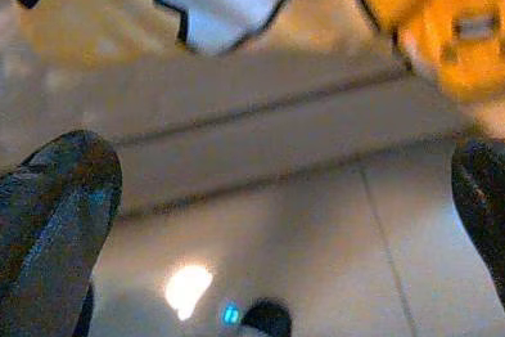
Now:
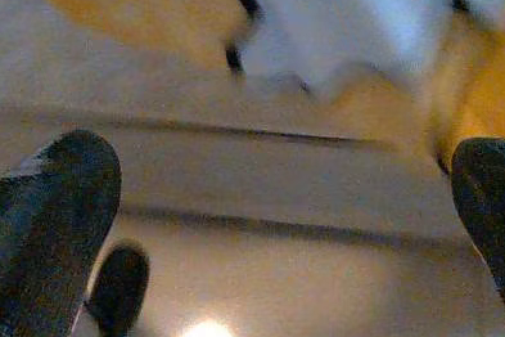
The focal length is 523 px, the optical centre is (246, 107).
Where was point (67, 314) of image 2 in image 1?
on the gripper
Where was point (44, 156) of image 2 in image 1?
on the gripper
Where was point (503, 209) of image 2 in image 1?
on the gripper
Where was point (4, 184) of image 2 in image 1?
on the gripper
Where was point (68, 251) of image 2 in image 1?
on the gripper
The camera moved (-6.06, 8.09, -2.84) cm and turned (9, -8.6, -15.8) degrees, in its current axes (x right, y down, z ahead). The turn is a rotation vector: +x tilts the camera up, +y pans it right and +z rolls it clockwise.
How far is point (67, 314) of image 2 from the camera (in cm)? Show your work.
In image 1: it moves with the camera, so can't triangulate
Depth ≈ 7.9 cm
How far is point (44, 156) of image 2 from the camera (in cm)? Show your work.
In image 1: it moves with the camera, so can't triangulate
Depth ≈ 8.8 cm
